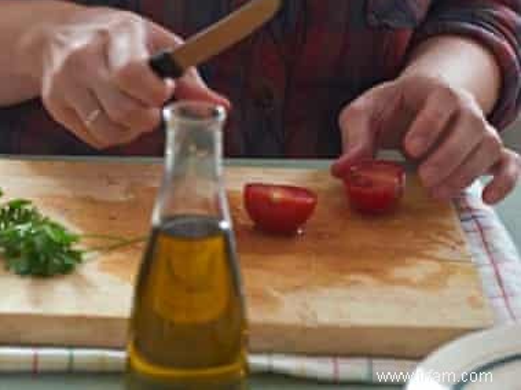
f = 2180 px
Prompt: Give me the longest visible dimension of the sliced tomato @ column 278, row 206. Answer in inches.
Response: 2.0 inches

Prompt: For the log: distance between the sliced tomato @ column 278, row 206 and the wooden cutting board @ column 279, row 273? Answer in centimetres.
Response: 7.3 centimetres

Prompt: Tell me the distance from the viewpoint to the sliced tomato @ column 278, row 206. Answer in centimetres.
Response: 157.8 centimetres

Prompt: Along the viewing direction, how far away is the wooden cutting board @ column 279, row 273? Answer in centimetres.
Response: 152.0 centimetres

